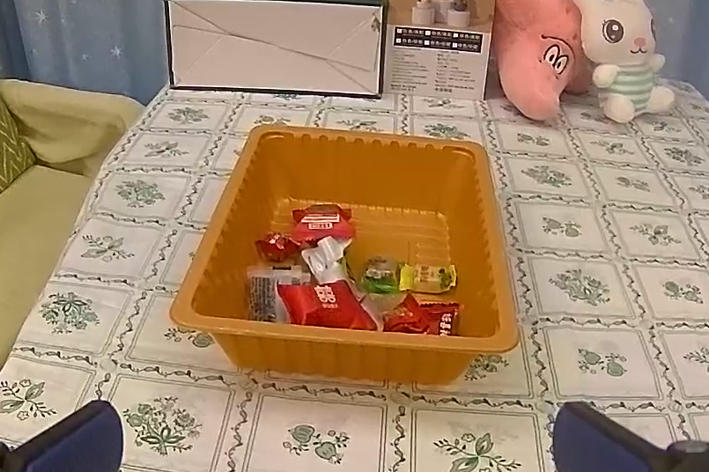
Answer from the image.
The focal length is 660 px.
Operator: How far does the orange plastic tray at (216, 229) sit from the white bunny plush at (621, 44)?
(a) 125.6 cm (b) 57.7 cm (c) 595.8 cm (d) 273.5 cm
Robot: b
Operator: How far does the pink plush at (537, 44) sit from the small product box at (440, 22)?
(a) 3.5 cm (b) 25.3 cm (c) 6.8 cm (d) 13.1 cm
Robot: d
Operator: How far does the green floral cloth at (665, 255) sit from the white box at (277, 40)?
(a) 51.8 cm (b) 26.4 cm
Robot: a
Operator: Can I get the width of the orange plastic tray at (216, 229)?
(a) 32.8 cm (b) 21.7 cm
Robot: b
Operator: Which one is more distant from the lens: the white box at (277, 40) or the orange plastic tray at (216, 229)?
(a) the white box (b) the orange plastic tray
Robot: a
